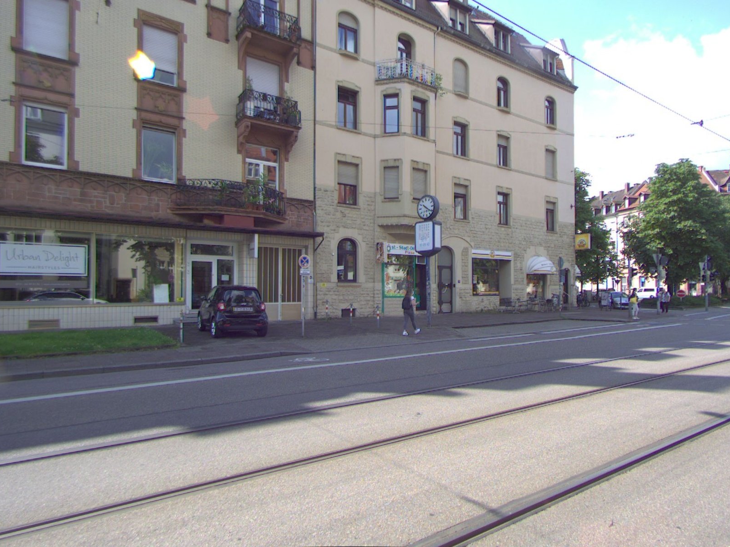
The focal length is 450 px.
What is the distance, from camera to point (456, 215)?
25828 millimetres

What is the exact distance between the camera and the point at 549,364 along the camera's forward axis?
877cm

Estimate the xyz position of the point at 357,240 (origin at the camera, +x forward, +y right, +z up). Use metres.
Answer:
(21.41, -0.38, 1.52)

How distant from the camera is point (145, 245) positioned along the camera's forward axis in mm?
20792

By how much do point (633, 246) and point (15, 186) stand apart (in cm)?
5071

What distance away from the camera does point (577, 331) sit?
16426mm

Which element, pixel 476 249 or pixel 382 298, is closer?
pixel 382 298

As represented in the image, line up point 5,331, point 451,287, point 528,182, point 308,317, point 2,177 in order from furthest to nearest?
point 528,182 > point 451,287 > point 308,317 > point 2,177 > point 5,331

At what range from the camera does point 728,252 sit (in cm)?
4467

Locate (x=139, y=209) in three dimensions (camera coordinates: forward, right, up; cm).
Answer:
(1589, -804, 219)

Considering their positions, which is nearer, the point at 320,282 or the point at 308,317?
the point at 308,317

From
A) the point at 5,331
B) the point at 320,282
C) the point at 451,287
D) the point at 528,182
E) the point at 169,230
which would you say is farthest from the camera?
the point at 528,182

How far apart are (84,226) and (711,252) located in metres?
49.2

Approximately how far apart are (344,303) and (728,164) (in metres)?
84.7

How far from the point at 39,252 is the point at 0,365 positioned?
7.04 m

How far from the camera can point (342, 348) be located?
1229 centimetres

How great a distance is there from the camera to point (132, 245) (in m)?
20.4

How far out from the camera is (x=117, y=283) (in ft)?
65.5

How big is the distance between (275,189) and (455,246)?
1102 cm

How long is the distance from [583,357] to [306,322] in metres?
10.1

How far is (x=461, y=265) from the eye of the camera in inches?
1005

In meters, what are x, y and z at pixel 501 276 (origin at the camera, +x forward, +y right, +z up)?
(28.46, 8.61, -0.20)
